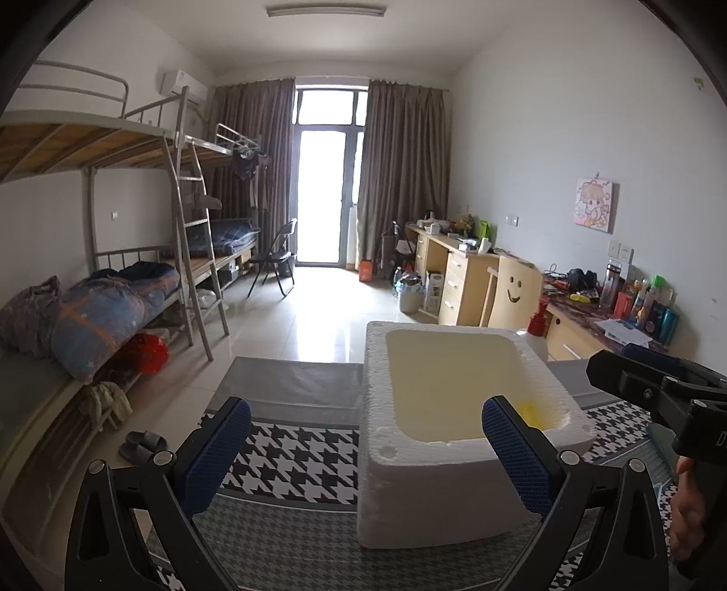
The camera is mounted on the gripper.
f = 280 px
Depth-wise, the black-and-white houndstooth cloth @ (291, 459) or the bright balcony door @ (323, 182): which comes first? The black-and-white houndstooth cloth.
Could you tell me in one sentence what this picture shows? It shows a dorm-style room with metal bunk beds on the left, desks along the right wall, and gripper jaws in front of an open white container on a patterned cloth.
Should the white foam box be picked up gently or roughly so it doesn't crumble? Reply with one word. Gently
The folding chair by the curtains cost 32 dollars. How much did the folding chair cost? The folding chair cost 32 dollars.
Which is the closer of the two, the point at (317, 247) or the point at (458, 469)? The point at (458, 469).
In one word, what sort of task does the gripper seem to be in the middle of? Manipulation
